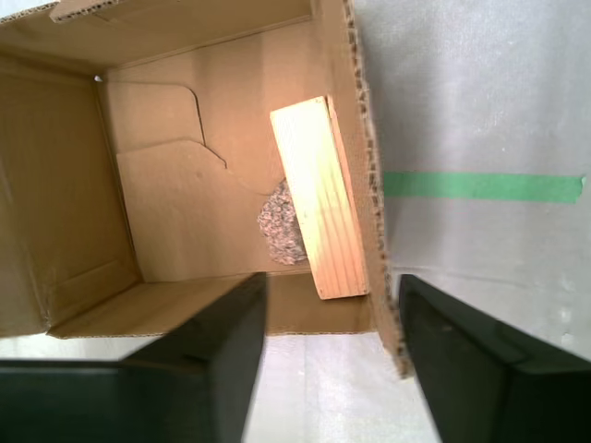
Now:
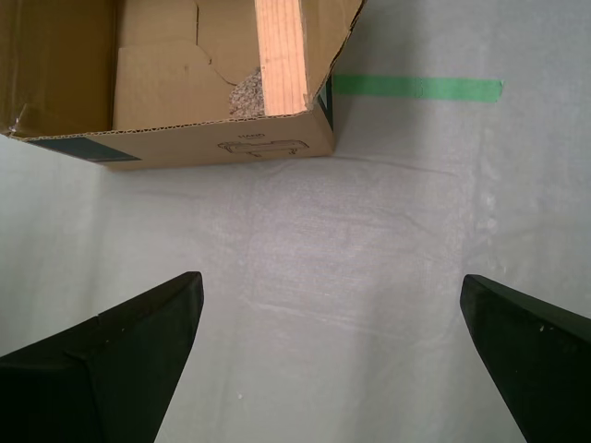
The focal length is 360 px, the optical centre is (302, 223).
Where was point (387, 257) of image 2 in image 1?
hidden
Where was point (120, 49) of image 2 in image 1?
[118, 155]
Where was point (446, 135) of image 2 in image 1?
[515, 242]
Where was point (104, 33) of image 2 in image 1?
[96, 143]
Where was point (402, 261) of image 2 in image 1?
hidden
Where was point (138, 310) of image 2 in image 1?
on the gripper
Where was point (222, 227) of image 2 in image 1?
[275, 341]
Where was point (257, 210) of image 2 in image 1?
hidden
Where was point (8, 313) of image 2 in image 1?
hidden
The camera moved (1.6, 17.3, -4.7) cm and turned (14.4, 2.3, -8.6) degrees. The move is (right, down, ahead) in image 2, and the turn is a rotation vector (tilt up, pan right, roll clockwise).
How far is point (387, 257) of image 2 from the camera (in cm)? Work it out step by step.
Same point in image 1: hidden, so can't triangulate
Depth ≈ 29.7 cm
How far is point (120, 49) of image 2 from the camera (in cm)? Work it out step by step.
Same point in image 1: (118, 155)
Lens distortion: small
With the camera's turn undone = (118, 155) rotated by (-14.4, -2.3, 8.6) degrees = (110, 218)
Shift in y = 218 − 49 = 169 px
Pixels from centre = 218 − 223 = -5 px
Depth = (focal length × move down − pixels from centre × move ahead) ÷ shift = (360 × 17.3 − (-5) × (-4.7)) ÷ 169 = (6228 − 23.5) ÷ 169 = 6204.5 ÷ 169 = 36.7 cm
